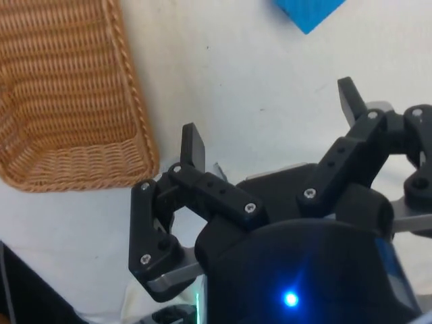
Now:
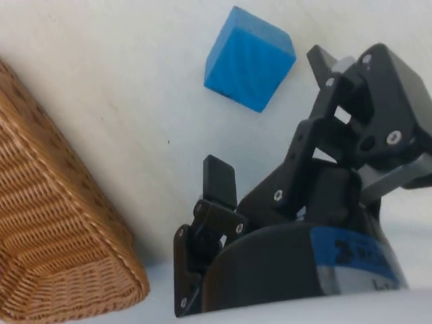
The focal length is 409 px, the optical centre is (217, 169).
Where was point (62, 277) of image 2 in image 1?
[65, 153]
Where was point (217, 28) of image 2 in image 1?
out of view
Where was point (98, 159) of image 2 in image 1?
[139, 47]
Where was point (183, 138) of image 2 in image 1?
[220, 47]
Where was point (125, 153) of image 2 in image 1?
[166, 48]
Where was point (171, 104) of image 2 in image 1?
[222, 13]
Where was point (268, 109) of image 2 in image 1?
[298, 39]
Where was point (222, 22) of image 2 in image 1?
out of view
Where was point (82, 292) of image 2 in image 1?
[87, 168]
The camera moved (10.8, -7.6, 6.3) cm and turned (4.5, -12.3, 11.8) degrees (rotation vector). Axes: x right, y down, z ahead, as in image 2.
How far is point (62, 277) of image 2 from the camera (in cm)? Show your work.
Same point in image 1: (65, 153)
Lens distortion: small
With the camera's turn undone = (65, 153) rotated by (-4.5, 12.3, -11.8) degrees = (161, 206)
Disparity in x = 161 - 62 = 99 px
Pixels from centre = 161 - 217 = -56 px
Depth = (focal length * move right - pixels from centre * move ahead) / disparity = (409 * 10.8 - (-56) * 6.3) / 99 = (4417.2 - (-352.8)) / 99 = 4770 / 99 = 48.2 cm
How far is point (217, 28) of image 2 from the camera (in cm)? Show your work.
Same point in image 1: out of view, so can't triangulate
Depth ~ 32.2 cm
